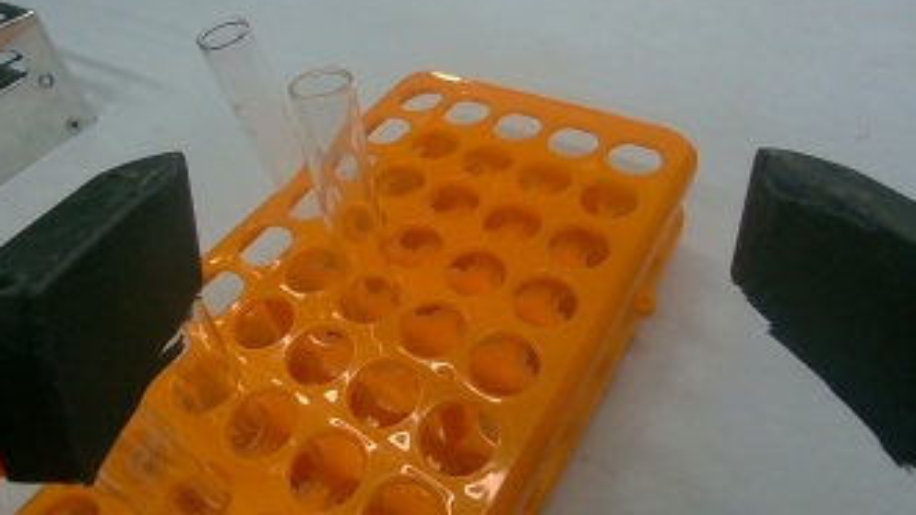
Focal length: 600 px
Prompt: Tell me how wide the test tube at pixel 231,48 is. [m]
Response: About 0.013m.

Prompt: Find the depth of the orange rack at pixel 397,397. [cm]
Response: About 15.5cm.

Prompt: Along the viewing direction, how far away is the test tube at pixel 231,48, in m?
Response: About 0.167m.

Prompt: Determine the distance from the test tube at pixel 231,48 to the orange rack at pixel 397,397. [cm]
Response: About 10.5cm.

